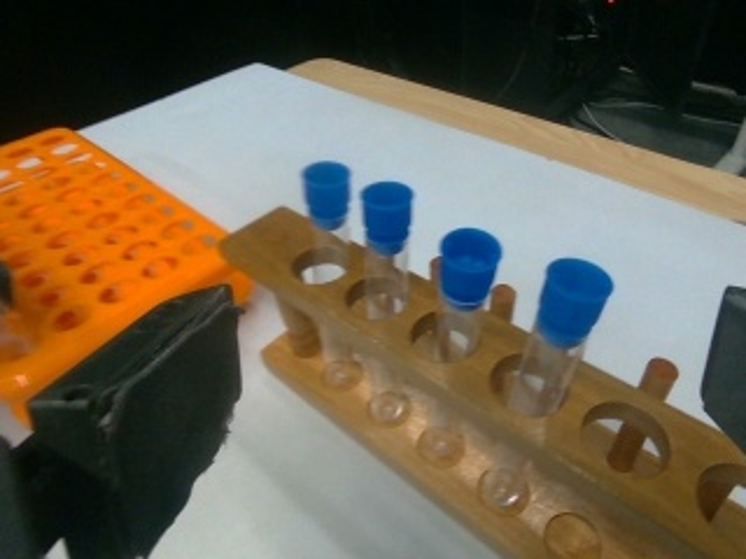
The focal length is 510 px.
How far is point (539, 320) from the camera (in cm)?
13.0
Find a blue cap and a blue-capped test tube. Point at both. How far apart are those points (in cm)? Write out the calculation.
Blue cap: pixel (469, 248), depth ≈ 13.6 cm
Blue-capped test tube: pixel (388, 196), depth ≈ 15.6 cm
Gap across the image ≈ 2.9 cm
Depth gap = 15.6 - 13.6 = 2.0 cm
Total distance = sqrt(gap across the image^2 + depth gap^2) = sqrt(2.9^2 + 2.0^2) = 3.5 cm
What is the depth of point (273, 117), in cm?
49.6
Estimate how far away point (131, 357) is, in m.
0.063
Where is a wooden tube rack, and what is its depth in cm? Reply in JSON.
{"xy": [651, 508], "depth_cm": 12.0}
